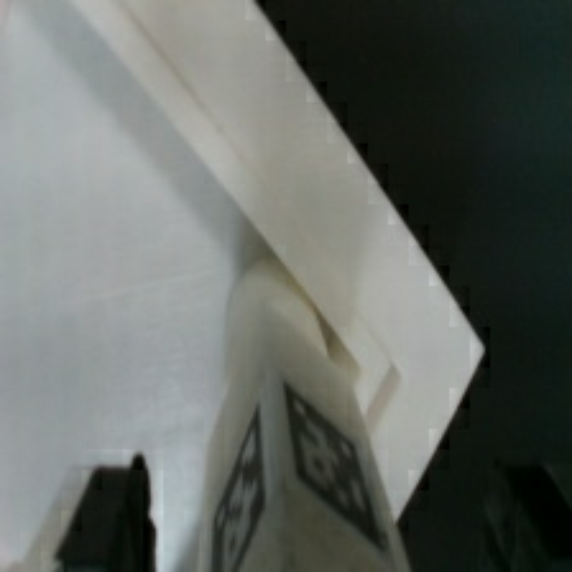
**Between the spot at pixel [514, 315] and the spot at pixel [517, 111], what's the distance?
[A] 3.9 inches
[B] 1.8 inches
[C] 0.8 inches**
[B] 1.8 inches

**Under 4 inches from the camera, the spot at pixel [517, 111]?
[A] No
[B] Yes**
[A] No

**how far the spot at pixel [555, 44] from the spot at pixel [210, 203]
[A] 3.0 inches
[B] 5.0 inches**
[B] 5.0 inches

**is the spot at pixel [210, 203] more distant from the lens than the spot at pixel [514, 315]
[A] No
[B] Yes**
[A] No

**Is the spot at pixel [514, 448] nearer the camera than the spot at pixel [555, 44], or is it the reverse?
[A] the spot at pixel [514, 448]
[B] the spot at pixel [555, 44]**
[B] the spot at pixel [555, 44]

